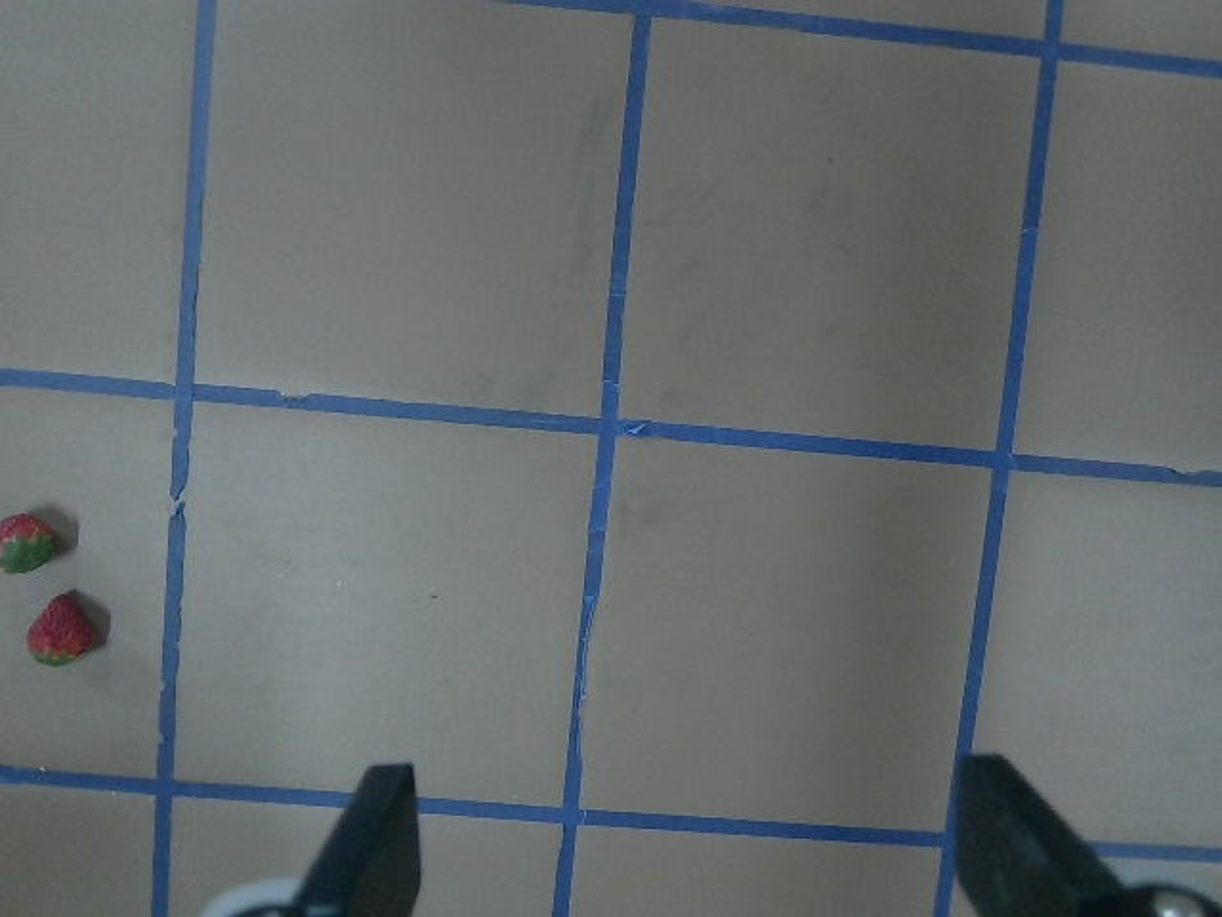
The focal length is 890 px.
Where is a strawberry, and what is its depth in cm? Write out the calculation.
Location: (62, 635)
Edges: (44, 612), (75, 658)
Apparent size = sqrt((75 - 44)^2 + (658 - 612)^2) = 55 px
True size: about 3.1 cm
Depth = focal length * true size / apparent size = 890 * 3.1 / 55 = 50.2 cm
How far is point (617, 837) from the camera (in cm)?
54.5
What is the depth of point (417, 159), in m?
0.50
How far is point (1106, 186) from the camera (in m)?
0.52
